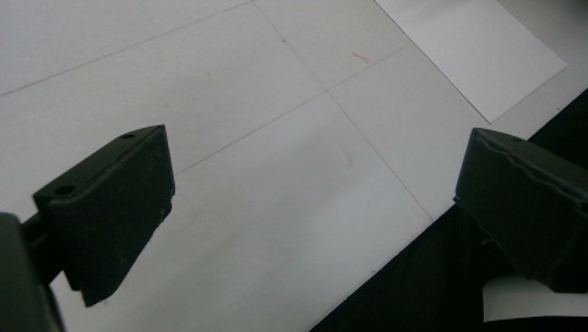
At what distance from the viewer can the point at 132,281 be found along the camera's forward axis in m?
0.145

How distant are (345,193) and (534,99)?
0.582 feet

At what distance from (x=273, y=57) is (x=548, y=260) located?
184 mm

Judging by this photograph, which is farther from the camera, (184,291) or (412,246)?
(412,246)

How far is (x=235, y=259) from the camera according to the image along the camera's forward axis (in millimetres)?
156

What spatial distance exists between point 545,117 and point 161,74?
0.277 metres

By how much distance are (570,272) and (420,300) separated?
114mm

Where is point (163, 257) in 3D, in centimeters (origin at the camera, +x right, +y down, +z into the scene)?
(-6.6, 4.6, 15.1)

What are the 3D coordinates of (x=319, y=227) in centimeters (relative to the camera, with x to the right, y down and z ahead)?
(1.4, 3.4, 16.9)

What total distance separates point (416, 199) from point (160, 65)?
181 millimetres

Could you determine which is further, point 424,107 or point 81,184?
point 424,107

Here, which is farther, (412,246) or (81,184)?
(412,246)

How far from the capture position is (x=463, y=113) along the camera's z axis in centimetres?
21.5

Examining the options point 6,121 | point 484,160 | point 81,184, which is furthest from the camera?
point 6,121

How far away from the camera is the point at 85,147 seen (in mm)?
165

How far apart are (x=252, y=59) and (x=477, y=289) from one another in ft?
0.647

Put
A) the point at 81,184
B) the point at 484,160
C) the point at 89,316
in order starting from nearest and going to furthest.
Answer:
the point at 81,184 < the point at 484,160 < the point at 89,316

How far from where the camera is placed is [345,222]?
0.172 m

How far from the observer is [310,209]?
17.2 centimetres

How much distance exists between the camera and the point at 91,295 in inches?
2.39

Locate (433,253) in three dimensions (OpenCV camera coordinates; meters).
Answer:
(0.081, 0.051, 0.174)

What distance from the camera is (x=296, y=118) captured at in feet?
0.630

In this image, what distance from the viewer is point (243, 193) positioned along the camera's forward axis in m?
0.169
